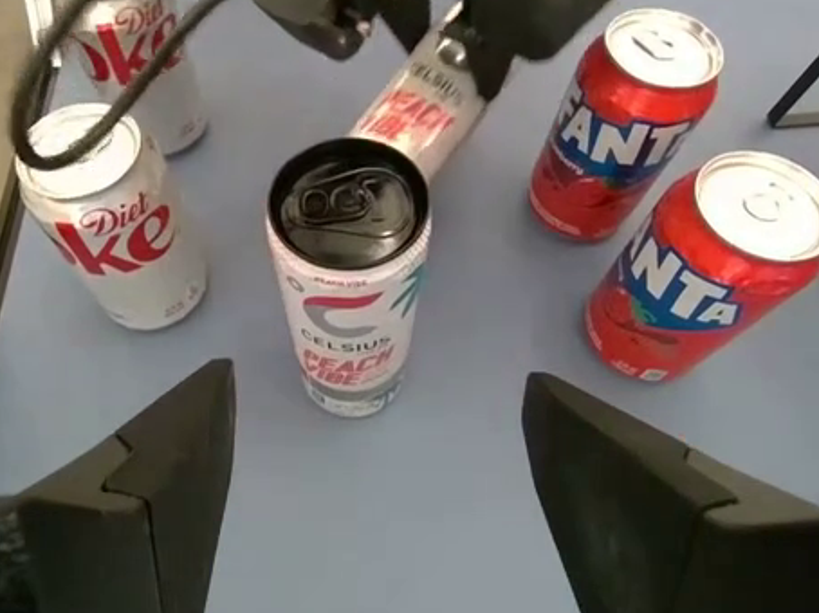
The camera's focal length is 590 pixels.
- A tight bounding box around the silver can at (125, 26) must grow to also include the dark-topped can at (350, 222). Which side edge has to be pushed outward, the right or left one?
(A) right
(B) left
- A
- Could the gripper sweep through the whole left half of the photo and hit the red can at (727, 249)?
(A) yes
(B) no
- B
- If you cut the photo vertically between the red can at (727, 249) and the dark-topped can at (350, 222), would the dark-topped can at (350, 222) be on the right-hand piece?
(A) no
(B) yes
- A
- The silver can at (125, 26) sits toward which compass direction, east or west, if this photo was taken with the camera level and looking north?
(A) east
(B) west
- B
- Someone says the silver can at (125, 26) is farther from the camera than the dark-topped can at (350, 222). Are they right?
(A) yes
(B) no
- A
